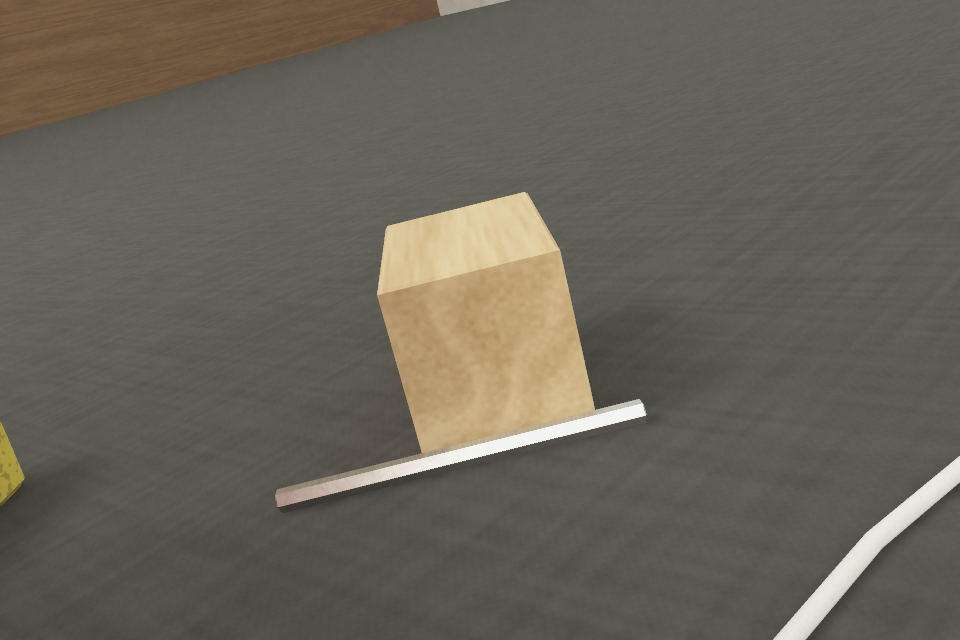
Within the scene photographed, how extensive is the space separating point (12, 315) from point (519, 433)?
36.0cm

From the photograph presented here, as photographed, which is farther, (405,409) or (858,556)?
(405,409)

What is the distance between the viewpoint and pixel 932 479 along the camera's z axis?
0.17 meters

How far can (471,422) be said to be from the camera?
22.0 cm

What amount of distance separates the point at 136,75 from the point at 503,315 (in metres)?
3.61

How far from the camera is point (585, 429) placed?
215 millimetres

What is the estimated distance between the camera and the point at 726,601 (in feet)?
0.50

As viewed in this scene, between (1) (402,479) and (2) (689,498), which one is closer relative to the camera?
(2) (689,498)

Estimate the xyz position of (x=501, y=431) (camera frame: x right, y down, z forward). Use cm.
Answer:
(0.5, 2.5, 22.1)

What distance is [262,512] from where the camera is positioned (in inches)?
8.66

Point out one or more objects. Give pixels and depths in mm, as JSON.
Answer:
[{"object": "block", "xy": [481, 322], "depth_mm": 213}]

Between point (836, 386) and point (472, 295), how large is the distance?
0.08m

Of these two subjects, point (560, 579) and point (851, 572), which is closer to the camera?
point (851, 572)

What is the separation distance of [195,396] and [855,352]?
19.0cm

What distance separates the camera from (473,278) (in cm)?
21.0

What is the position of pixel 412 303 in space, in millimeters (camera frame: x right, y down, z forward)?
(-14, -3, 211)

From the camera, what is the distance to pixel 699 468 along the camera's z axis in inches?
7.61

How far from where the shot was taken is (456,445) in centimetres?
21.8
